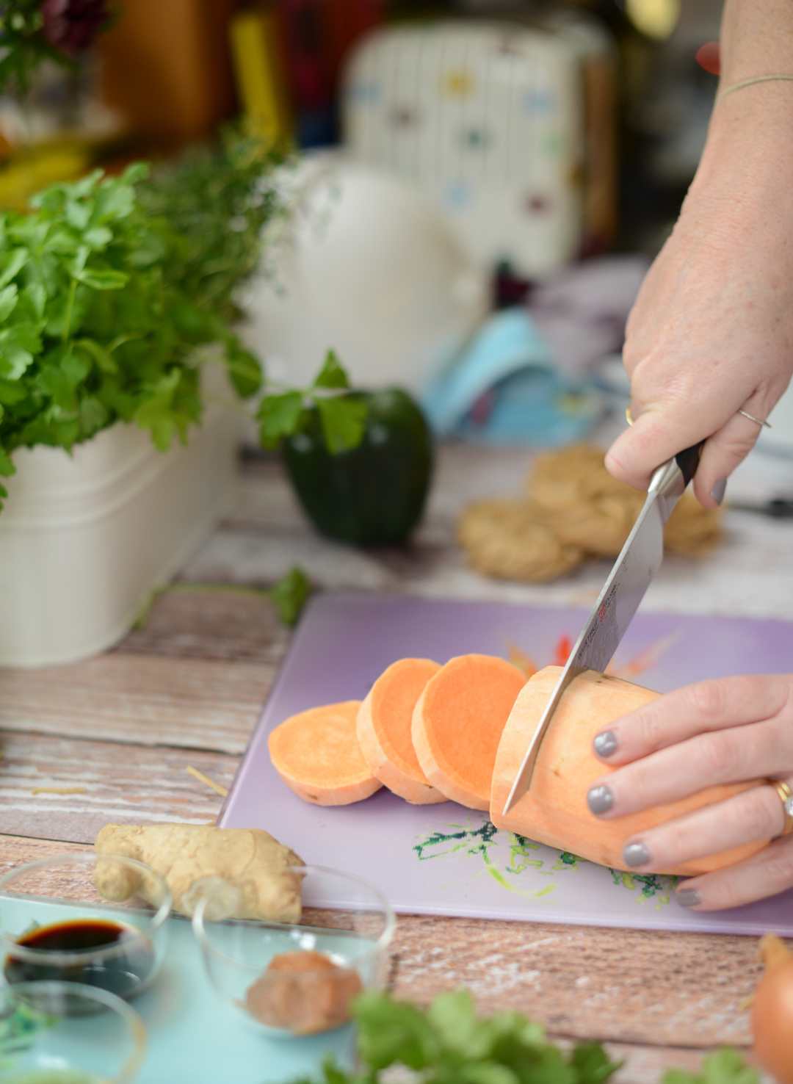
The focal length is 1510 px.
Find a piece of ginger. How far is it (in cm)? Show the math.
Position in the image: (207, 861)
Endpoints: (95, 844), (300, 885)
Apparent span = √((300 − 95)² + (885 − 844)²) = 209 px
Real span ≈ 8.3 cm
Distance from the camera = focal length × real span ÷ apparent span = 1510 × 8.3 ÷ 209 = 60.0 cm
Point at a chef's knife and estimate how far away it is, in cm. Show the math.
Position in the image: (617, 594)
Endpoints: (506, 812), (694, 444)
Apparent span = √((694 − 506)² + (812 − 444)²) = 413 px
Real span ≈ 17.9 cm
Distance from the camera = focal length × real span ÷ apparent span = 1510 × 17.9 ÷ 413 = 65.4 cm
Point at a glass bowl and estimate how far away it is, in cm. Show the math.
Position in the image: (297, 953)
Endpoints: (206, 966), (390, 938)
Apparent span = √((390 − 206)² + (966 − 938)²) = 186 px
Real span ≈ 6.9 cm
Distance from the camera = focal length × real span ÷ apparent span = 1510 × 6.9 ÷ 186 = 56.0 cm
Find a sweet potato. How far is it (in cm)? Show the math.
Position in the image: (581, 769)
Endpoints: (512, 712), (706, 870)
Apparent span = √((706 − 512)² + (870 − 712)²) = 250 px
Real span ≈ 10.0 cm
Distance from the camera = focal length × real span ÷ apparent span = 1510 × 10.0 ÷ 250 = 60.4 cm
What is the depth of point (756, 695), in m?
0.586
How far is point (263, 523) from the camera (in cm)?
95.4
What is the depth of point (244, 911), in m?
0.574
